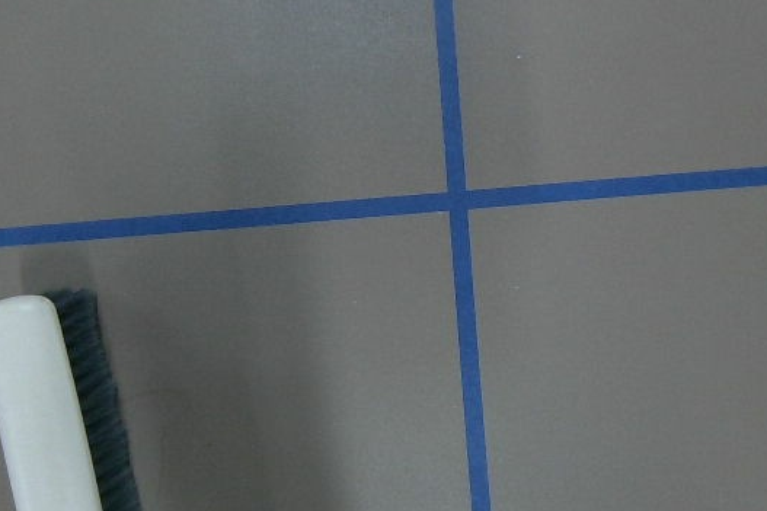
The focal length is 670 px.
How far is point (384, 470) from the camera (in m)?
0.36
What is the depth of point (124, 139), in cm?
36.3
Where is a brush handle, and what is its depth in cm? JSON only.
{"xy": [37, 406], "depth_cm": 30.7}
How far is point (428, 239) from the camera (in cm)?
35.9
